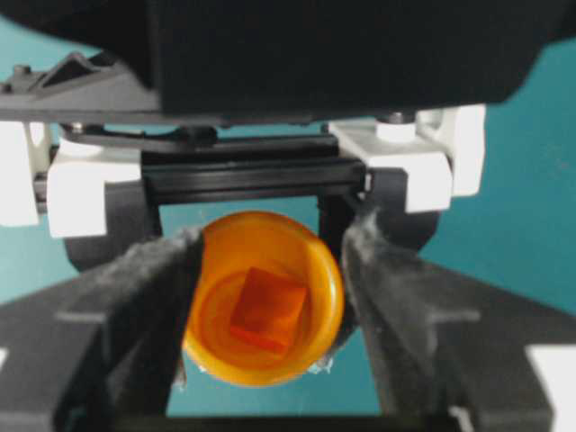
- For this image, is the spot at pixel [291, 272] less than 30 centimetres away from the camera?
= Yes.
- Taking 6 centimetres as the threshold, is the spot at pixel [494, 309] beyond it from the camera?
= Yes.
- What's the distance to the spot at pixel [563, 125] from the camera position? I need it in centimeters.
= 35.2
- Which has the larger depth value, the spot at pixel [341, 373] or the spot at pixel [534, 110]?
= spot at pixel [534, 110]
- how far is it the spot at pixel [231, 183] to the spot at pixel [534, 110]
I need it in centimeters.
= 25.8
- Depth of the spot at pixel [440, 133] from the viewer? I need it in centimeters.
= 17.6
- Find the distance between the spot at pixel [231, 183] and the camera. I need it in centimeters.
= 16.6
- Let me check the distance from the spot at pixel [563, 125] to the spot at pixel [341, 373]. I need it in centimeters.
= 20.2
